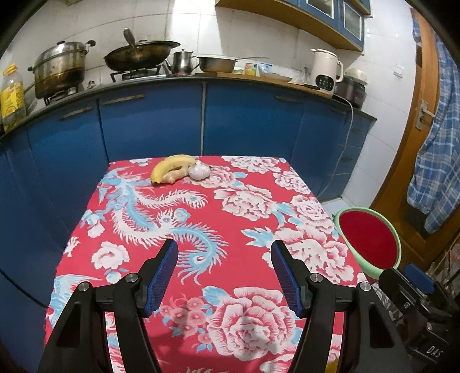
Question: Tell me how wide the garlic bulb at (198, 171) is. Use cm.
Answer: 4.8 cm.

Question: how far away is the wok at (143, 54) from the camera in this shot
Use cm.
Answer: 47.3 cm.

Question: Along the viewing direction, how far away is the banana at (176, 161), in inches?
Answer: 17.7 in.

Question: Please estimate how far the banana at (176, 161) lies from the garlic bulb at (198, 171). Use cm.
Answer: 8.3 cm.

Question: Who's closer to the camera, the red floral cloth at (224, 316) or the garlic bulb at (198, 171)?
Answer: The red floral cloth.

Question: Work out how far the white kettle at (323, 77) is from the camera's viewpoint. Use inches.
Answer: 28.5 in.

